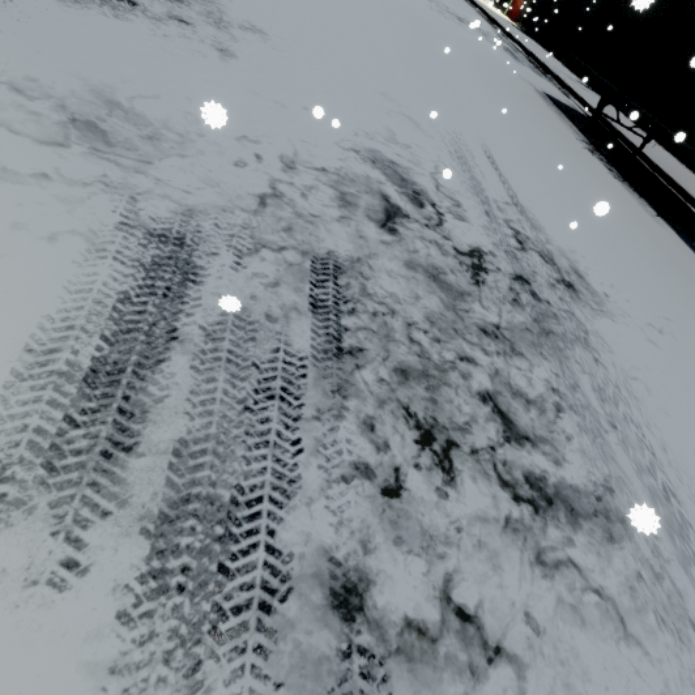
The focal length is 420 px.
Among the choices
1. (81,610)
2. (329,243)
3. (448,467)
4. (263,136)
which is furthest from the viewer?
(263,136)

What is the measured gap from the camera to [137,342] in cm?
217

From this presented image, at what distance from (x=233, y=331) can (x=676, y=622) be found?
3.05m

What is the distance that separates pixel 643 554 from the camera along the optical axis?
2.46m

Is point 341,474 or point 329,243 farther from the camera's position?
point 329,243

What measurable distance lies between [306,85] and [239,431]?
5.28 metres

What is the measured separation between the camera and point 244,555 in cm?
168

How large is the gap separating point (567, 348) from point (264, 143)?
136 inches

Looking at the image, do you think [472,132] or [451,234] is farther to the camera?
[472,132]

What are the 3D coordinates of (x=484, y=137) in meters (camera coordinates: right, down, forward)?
(2.49, -3.77, 7.67)

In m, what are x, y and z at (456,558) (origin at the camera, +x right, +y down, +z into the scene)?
(0.55, 1.05, 1.99)

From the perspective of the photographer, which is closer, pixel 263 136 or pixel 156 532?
pixel 156 532

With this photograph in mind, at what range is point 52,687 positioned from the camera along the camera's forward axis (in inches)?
49.3

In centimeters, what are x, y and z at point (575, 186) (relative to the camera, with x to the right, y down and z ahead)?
(450, -315, 818)

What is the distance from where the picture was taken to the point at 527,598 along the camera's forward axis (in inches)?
78.2

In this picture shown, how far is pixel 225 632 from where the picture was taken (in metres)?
1.49

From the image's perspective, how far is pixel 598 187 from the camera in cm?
896

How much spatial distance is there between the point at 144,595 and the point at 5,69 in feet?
12.7

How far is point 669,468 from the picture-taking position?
3184 mm

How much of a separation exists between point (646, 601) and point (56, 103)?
5110 mm

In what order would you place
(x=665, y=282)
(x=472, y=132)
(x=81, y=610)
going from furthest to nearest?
1. (x=472, y=132)
2. (x=665, y=282)
3. (x=81, y=610)

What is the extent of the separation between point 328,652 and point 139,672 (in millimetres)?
650

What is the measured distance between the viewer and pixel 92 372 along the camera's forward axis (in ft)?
6.48
